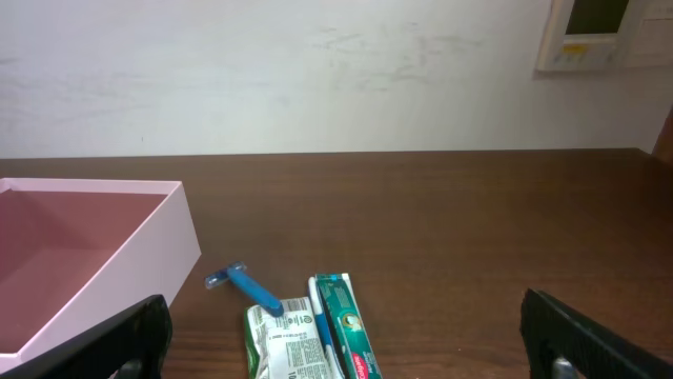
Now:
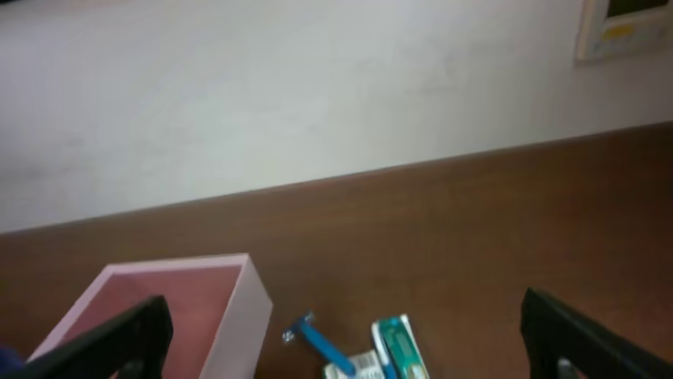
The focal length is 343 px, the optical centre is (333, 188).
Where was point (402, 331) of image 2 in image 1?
[341, 286]
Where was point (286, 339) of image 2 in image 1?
[209, 282]
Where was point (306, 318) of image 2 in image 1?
[236, 267]
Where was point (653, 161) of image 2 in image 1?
[595, 174]
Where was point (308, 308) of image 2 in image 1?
[239, 260]
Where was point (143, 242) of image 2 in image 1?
hidden
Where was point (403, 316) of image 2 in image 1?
[344, 274]
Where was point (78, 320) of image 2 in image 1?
out of view
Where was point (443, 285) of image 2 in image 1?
[389, 251]
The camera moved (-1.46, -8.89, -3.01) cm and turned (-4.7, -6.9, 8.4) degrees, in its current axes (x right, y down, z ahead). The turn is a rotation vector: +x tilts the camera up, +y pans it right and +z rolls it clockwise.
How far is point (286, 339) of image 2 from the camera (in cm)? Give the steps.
Same point in image 1: (209, 282)
Lens distortion: small
Without the rotation = (209, 282) rotated by (4.7, 6.9, -8.4) degrees = (268, 263)
Parallax in y = 263 − 339 = -76 px
Pixels from centre = 263 − 188 = 75 px
Depth = (focal length × move down − pixels from centre × move ahead) / parallax = (343 × (-8.89) − 75 × (-3.01)) / (-76) = (-3049.27 − (-225.75)) / (-76) = -2823.52 / (-76) = 37.2 cm
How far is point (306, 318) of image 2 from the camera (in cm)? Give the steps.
Same point in image 1: (236, 267)
Lens distortion: small
Without the rotation = (236, 267) rotated by (4.7, 6.9, -8.4) degrees = (290, 246)
Parallax in y = 246 − 318 = -72 px
Pixels from centre = 246 − 188 = 58 px
Depth = (focal length × move down − pixels from centre × move ahead) / parallax = (343 × (-8.89) − 58 × (-3.01)) / (-72) = (-3049.27 − (-174.58)) / (-72) = -2874.69 / (-72) = 39.9 cm
